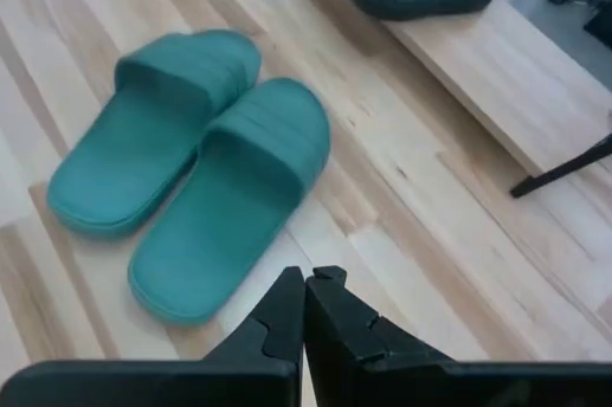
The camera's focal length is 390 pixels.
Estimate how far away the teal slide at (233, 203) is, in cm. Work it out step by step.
Physical size ~ 8.8 cm
Edge pixels: (192, 173), (276, 234)
Size in the image = sqrt((276 - 192)**2 + (234 - 173)**2) = 104 px
Depth = focal length * physical size / size in the image = 390 * 8.8 / 104 = 33.0 cm
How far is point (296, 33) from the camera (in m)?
0.48
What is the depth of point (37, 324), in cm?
27.6
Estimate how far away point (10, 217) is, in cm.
30.8
